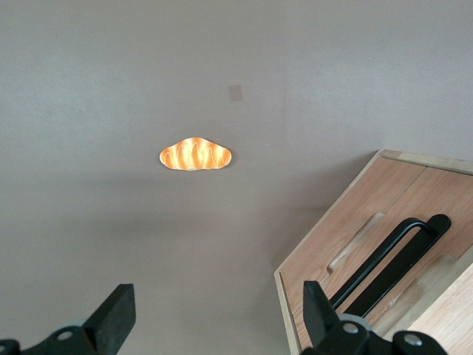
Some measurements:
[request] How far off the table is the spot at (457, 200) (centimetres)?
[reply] About 25.3 centimeters.
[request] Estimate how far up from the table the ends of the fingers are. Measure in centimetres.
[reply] About 41.8 centimeters.
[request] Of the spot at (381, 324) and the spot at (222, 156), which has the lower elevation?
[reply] The spot at (222, 156).
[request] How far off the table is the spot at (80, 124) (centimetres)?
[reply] About 0.0 centimeters.
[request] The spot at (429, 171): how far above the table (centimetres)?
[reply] About 17.8 centimeters.
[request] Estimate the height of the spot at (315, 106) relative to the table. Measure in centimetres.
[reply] About 0.0 centimeters.
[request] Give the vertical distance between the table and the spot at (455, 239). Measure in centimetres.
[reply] About 28.6 centimeters.
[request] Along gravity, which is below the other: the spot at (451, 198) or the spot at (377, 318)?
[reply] The spot at (451, 198).
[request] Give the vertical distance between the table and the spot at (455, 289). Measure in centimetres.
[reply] About 32.4 centimeters.
